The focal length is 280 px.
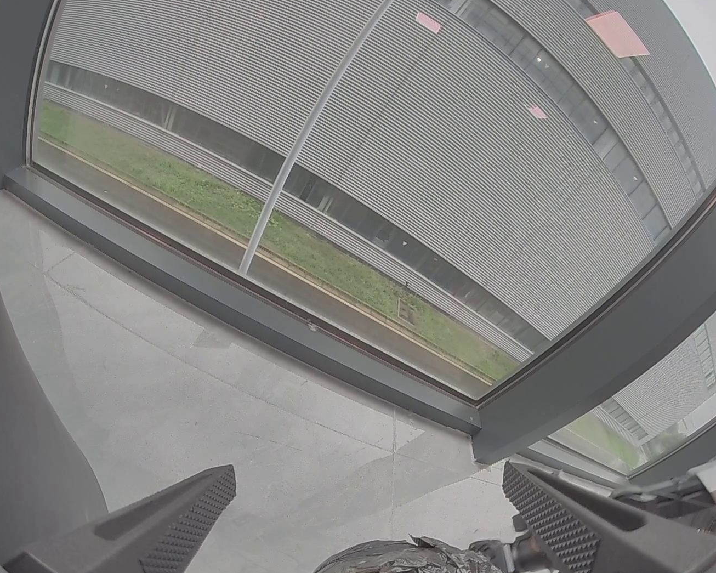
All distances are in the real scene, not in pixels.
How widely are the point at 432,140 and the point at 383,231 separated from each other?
0.177 m

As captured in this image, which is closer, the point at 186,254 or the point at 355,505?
the point at 355,505

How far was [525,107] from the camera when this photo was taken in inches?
14.96

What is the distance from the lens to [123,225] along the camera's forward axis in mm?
515

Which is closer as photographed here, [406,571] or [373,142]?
[406,571]

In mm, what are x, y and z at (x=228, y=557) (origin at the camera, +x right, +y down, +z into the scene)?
(-176, 349, 252)

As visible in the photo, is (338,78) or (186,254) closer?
(338,78)

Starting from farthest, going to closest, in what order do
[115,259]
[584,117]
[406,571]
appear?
[115,259] → [584,117] → [406,571]

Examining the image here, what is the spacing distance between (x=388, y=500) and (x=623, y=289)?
0.680 meters

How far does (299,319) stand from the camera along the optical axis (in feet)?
1.988

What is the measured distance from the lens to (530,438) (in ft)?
1.782

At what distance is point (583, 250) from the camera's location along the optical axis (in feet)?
1.586

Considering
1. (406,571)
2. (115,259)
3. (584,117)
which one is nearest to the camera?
(406,571)

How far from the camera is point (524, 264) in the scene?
51.8cm

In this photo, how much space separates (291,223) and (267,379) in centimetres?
29.6

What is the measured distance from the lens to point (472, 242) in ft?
1.676

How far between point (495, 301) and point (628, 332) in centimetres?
30.1

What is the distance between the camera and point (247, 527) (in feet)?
0.974

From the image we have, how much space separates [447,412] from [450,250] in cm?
39.7

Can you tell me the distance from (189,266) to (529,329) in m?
0.760

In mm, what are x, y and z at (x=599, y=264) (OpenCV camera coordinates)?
(508, -63, 492)

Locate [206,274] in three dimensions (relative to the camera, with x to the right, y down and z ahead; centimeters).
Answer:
(-31.2, -3.1, 55.5)

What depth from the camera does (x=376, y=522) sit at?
39.1 cm
